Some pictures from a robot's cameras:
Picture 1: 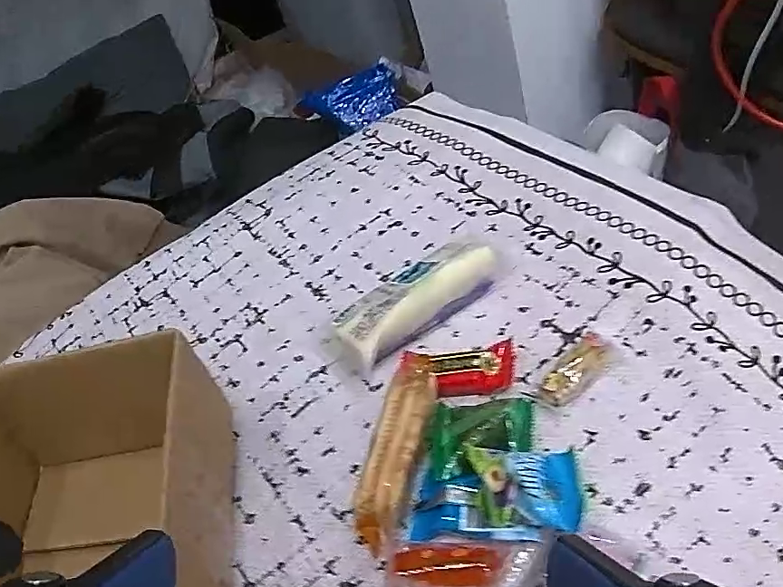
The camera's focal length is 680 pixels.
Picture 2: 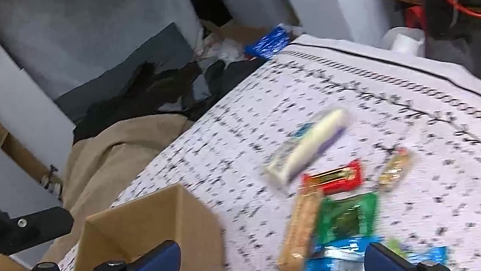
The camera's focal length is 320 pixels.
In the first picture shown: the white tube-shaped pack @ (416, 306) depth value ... 42.3 cm.
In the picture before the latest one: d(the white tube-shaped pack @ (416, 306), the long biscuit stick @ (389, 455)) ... 12.1 cm.
